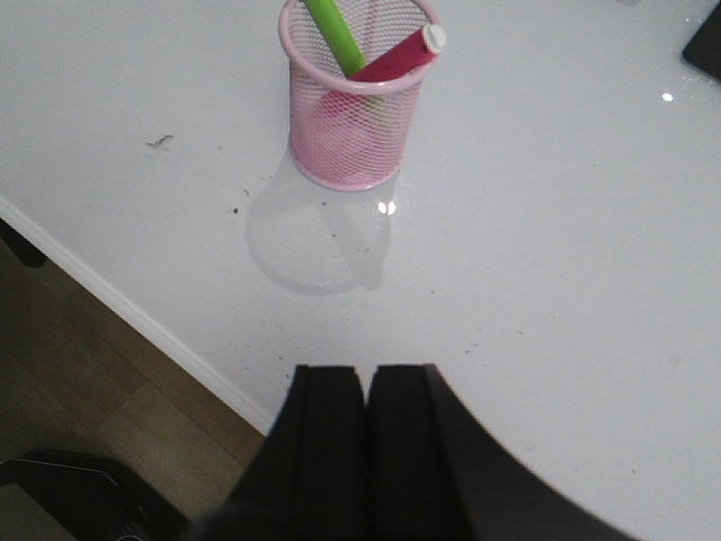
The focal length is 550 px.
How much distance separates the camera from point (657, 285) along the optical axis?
36.6 centimetres

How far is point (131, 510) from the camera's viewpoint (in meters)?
0.943

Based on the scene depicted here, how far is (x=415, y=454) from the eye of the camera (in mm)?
88

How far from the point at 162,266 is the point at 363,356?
5.22 inches

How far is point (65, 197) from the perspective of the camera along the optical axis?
1.151ft

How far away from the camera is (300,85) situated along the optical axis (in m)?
0.310

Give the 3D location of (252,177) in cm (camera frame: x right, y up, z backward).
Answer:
(-7.0, 5.4, -37.3)

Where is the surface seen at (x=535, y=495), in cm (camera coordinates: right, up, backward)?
(2.4, -3.1, -7.4)

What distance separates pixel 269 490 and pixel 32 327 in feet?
3.990

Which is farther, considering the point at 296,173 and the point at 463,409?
the point at 296,173

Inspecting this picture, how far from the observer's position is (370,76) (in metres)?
0.315

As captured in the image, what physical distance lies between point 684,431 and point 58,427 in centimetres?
104.4

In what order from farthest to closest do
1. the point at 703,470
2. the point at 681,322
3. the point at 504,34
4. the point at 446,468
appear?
the point at 504,34 → the point at 681,322 → the point at 703,470 → the point at 446,468

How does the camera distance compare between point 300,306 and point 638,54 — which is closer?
point 300,306

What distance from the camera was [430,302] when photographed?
0.344m

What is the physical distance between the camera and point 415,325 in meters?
0.336

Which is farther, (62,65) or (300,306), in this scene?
(62,65)

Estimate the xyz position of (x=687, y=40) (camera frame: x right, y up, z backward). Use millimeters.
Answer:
(286, 188, -484)

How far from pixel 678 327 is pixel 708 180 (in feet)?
0.421

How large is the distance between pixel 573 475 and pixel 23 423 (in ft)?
3.428

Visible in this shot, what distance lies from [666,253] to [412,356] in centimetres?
19.4

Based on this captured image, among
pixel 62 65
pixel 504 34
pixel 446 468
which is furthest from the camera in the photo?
pixel 504 34

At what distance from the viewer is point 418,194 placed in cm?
38.0
